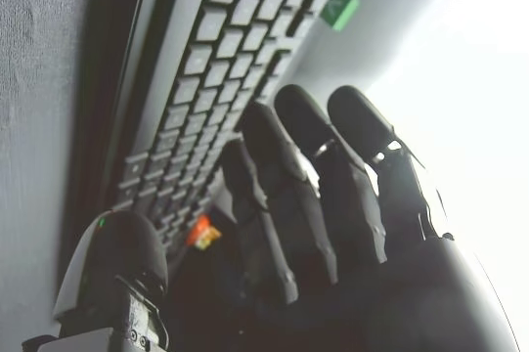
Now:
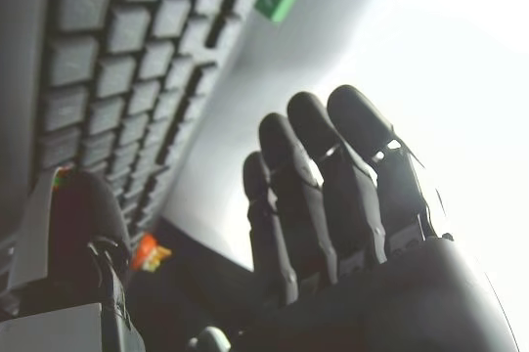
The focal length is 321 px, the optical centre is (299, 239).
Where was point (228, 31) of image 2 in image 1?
[304, 25]
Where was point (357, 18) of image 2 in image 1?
[405, 34]
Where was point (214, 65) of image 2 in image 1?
[290, 53]
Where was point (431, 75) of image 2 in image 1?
[470, 86]
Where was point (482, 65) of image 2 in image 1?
[517, 78]
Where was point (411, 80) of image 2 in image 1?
[451, 90]
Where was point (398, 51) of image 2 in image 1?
[440, 64]
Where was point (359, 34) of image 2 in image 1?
[406, 49]
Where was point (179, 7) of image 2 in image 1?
[279, 0]
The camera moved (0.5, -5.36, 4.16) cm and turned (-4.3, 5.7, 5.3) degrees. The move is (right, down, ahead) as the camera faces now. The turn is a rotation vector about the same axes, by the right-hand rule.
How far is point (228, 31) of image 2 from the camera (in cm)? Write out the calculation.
In image 1: (304, 25)
Lens distortion: small
Without the rotation = (304, 25) rotated by (4.3, -5.7, -5.3) degrees = (249, -11)
Disparity in y = -11 - 31 = -42 px
Pixels from centre = -11 - 239 = -250 px
Depth = (focal length * move down - pixels from centre * move ahead) / disparity = (321 * (-5.36) - (-250) * 4.16) / (-42) = (-1720.56 - (-1040)) / (-42) = -680.56 / (-42) = 16.2 cm
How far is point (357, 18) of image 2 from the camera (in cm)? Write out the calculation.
In image 1: (405, 34)
Lens distortion: small
Without the rotation = (405, 34) rotated by (4.3, -5.7, -5.3) degrees = (354, -4)
Disparity in y = -4 - 18 = -22 px
Pixels from centre = -4 - 239 = -243 px
Depth = (focal length * move down - pixels from centre * move ahead) / disparity = (321 * (-5.36) - (-243) * 4.16) / (-22) = (-1720.56 - (-1010.88)) / (-22) = -709.68 / (-22) = 32.3 cm
